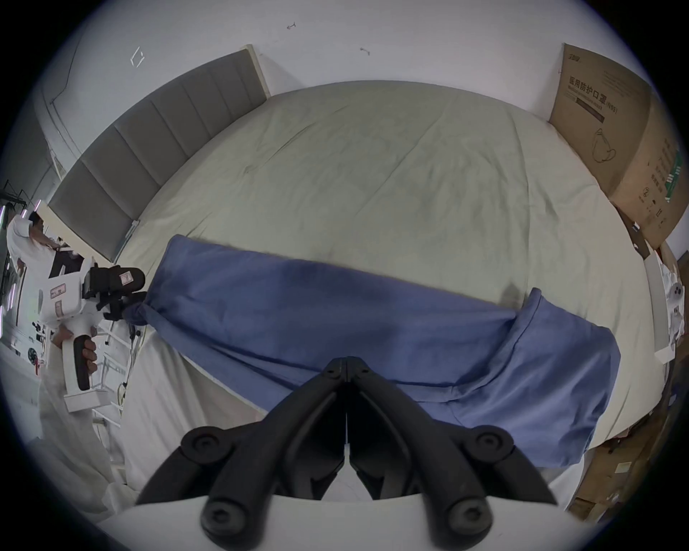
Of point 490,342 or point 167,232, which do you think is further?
point 167,232

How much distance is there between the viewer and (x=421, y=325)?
0.560ft

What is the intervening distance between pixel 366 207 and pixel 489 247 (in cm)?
16.4

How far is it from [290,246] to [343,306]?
0.354 feet

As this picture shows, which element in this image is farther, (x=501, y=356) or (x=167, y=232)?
(x=167, y=232)

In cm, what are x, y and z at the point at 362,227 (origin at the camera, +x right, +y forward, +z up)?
(2.2, 24.3, 5.9)

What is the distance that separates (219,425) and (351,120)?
0.668 metres

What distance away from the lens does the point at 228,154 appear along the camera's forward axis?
442 mm

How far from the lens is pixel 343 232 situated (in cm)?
24.4

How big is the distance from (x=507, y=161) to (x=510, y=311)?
1.070 feet

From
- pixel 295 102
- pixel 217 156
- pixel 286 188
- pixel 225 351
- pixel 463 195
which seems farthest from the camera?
pixel 295 102

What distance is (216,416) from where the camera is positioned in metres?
0.225

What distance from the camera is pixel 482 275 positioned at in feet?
0.625

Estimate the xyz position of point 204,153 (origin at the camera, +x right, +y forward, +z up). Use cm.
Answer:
(-49.9, 52.6, 43.5)

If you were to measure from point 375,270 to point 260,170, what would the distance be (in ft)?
1.034

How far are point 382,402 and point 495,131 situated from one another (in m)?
0.615

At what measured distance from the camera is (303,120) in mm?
451

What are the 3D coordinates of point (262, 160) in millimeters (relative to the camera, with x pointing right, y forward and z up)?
(-175, 369, 246)

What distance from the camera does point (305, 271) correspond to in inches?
8.50

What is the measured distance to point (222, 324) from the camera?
0.658ft

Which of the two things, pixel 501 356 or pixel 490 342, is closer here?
pixel 501 356

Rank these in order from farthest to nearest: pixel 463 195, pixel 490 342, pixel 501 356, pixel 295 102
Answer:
1. pixel 295 102
2. pixel 463 195
3. pixel 490 342
4. pixel 501 356

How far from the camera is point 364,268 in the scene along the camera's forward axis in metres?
0.217
